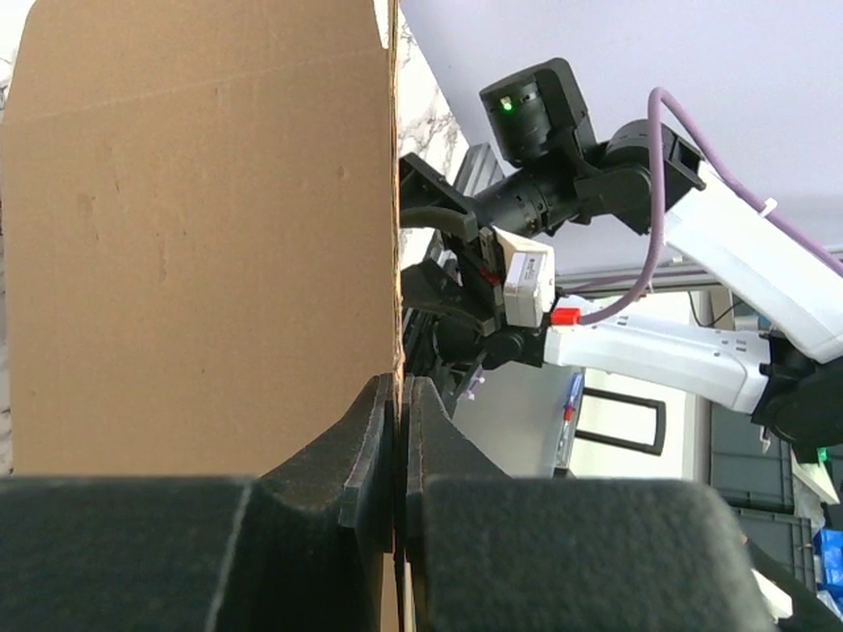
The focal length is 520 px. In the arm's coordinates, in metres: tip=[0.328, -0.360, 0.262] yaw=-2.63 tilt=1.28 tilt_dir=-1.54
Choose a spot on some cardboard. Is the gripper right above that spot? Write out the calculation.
Cardboard: at (198, 174)
Spot straight below the gripper: (298, 388)
Offset right in the image: about -0.024 m
Offset up in the image: about 0.073 m
Image right, in the arm's axes = (cos(yaw), sin(yaw)) = (cos(-2.63), sin(-2.63)) = (-0.872, -0.490)
Image up, in the arm's axes = (-sin(yaw), cos(yaw)) = (0.490, -0.872)
Move = offset right * image right + offset up * image up = -0.024 * (-0.872, -0.490) + 0.073 * (0.490, -0.872) = (0.057, -0.052) m
New position = tip + move = (0.328, -0.360) + (0.057, -0.052) = (0.385, -0.412) m
Distance to move = sqrt(0.057^2 + (-0.052)^2) = 0.077 m
Lined up (within 0.02 m)? 0.077 >= 0.02, so no
